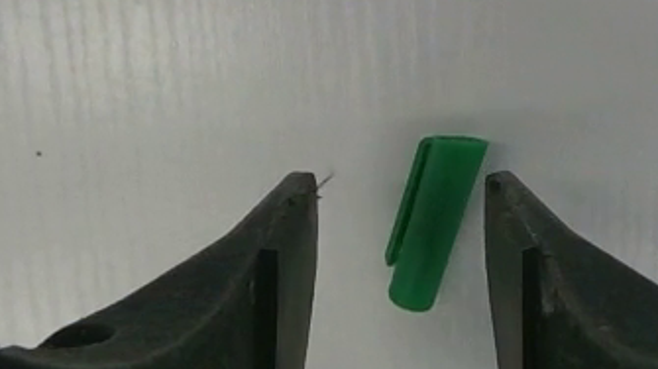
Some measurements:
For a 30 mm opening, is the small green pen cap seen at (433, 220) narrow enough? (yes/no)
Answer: Yes.
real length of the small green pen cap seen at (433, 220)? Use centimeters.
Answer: 4.2 cm.
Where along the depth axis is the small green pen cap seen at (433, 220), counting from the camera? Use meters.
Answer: 0.171 m.
